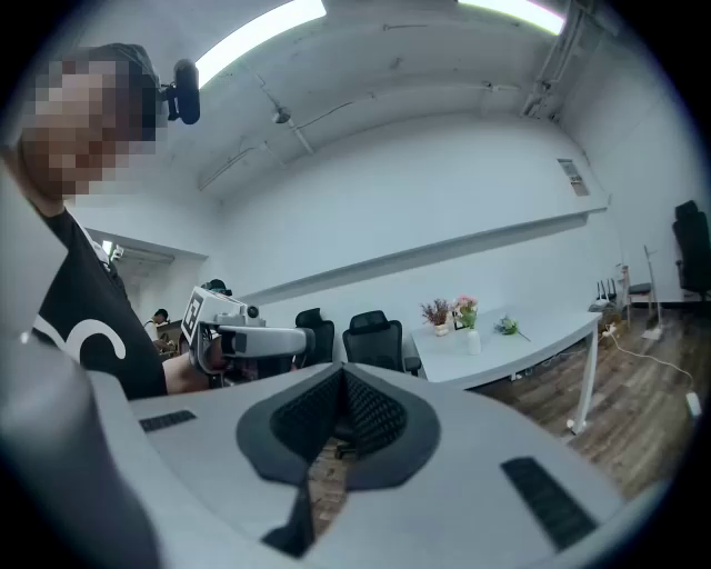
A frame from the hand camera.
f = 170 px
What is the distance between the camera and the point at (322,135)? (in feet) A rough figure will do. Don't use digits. Five feet
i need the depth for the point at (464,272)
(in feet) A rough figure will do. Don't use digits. Five feet
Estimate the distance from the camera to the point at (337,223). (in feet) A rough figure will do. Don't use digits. Five feet
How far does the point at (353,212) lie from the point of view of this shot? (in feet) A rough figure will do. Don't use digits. Five feet
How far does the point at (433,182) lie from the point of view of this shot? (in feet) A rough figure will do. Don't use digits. Five feet
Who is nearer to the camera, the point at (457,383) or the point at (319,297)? The point at (457,383)
